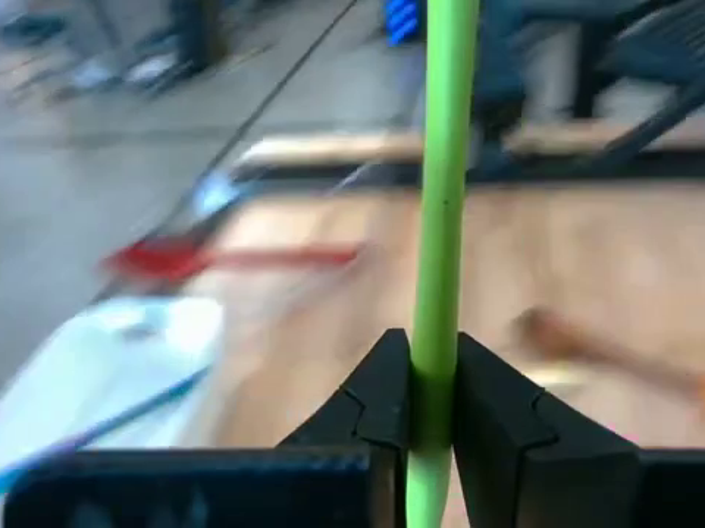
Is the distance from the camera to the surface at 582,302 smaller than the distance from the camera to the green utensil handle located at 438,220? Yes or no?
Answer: no
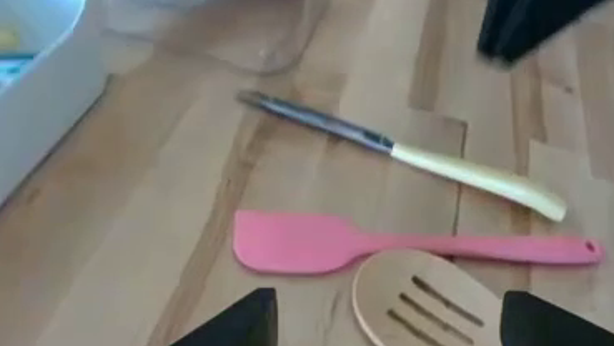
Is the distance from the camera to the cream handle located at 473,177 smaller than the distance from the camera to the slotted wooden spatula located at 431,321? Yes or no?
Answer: no
